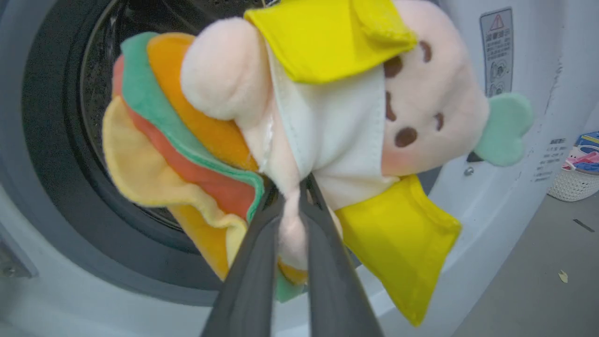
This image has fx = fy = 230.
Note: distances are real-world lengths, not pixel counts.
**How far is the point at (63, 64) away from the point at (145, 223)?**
6.5 inches

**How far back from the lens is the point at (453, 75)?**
3.2 inches

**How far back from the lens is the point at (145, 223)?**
10.0 inches

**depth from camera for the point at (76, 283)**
8.6 inches

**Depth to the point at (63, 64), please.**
6.1 inches

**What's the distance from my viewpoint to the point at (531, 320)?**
20.5 inches

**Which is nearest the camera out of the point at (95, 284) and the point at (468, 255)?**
the point at (95, 284)

